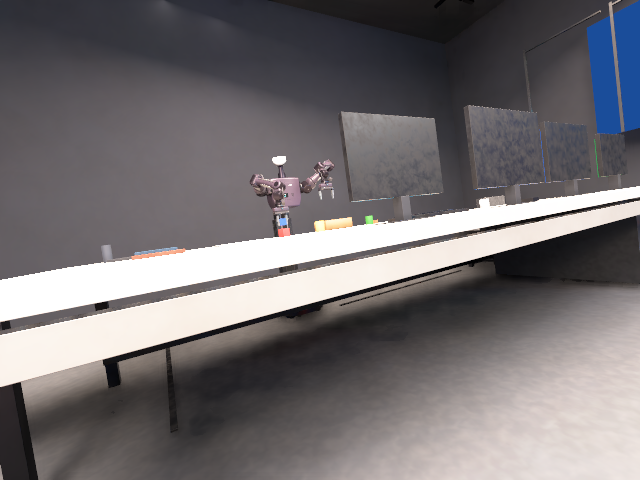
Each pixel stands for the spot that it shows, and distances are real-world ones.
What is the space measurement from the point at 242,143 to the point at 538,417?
4117mm

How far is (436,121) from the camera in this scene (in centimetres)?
603.1

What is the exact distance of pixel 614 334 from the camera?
1595 mm

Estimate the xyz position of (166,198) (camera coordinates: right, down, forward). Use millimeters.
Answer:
(-1895, -512, 3703)

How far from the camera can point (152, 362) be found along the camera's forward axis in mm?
2121

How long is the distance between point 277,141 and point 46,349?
167.46 inches

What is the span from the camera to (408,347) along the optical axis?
5.860ft

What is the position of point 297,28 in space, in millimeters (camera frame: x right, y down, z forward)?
(-347, -3262, 4627)

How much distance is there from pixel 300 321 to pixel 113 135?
3.054 metres

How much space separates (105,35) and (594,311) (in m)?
5.318

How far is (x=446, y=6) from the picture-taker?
508.4cm

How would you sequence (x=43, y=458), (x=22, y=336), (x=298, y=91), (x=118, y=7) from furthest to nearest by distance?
1. (x=298, y=91)
2. (x=118, y=7)
3. (x=43, y=458)
4. (x=22, y=336)

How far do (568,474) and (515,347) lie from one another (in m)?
0.848

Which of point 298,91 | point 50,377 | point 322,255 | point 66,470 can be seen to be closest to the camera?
point 322,255

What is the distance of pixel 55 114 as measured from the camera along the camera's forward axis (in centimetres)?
322.6

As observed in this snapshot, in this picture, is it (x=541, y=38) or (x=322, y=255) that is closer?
(x=322, y=255)

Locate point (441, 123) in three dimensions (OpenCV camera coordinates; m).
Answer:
(2.470, -2.369, 6.099)

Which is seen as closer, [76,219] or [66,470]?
[66,470]

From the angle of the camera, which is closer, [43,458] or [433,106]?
[43,458]

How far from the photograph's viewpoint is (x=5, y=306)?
18.24 inches

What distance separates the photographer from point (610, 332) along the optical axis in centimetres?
162.3

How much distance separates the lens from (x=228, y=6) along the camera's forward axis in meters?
4.137

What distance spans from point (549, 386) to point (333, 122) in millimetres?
4489
